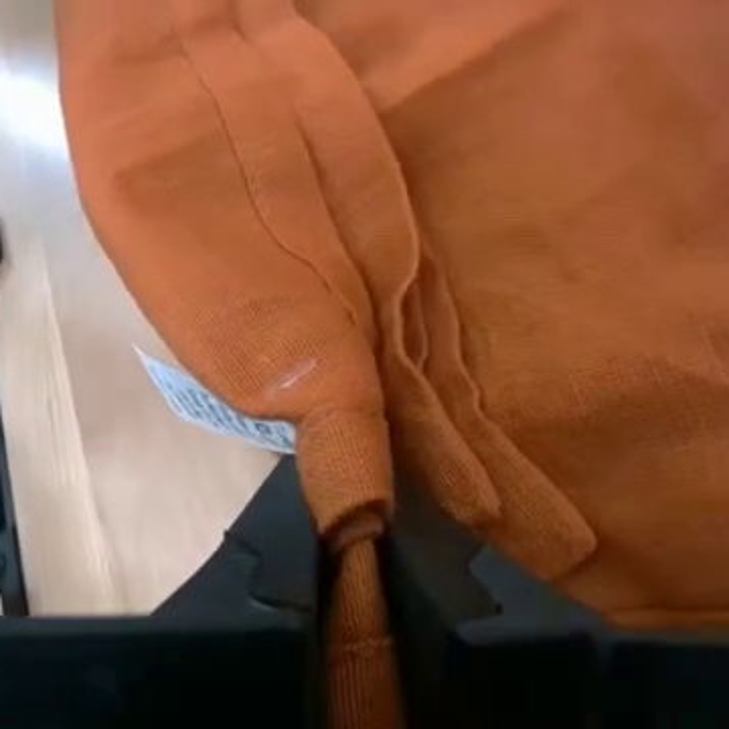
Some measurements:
How far would the fingers have to move in a straight line to touch the cloth at 343,456? A rough figure will do.
=> The separation between the fingertips and the cloth at 343,456 measures 2 cm.
